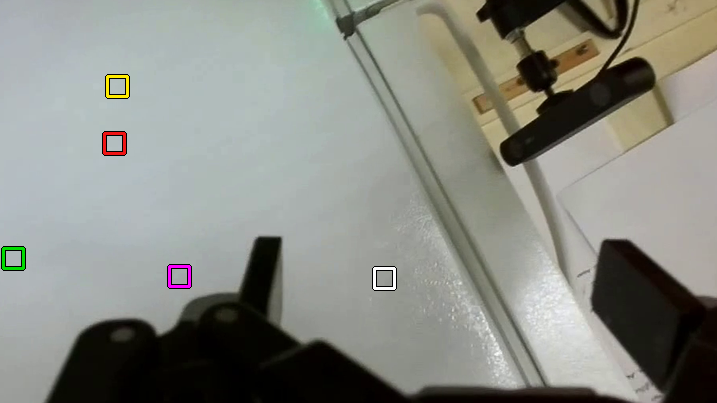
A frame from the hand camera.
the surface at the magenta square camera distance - 60.5cm
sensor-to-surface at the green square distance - 60.8cm
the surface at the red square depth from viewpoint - 63.2cm
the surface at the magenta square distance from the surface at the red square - 16.7cm
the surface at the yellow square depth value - 64.4cm
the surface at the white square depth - 60.2cm
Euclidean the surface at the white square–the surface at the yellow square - 36.7cm
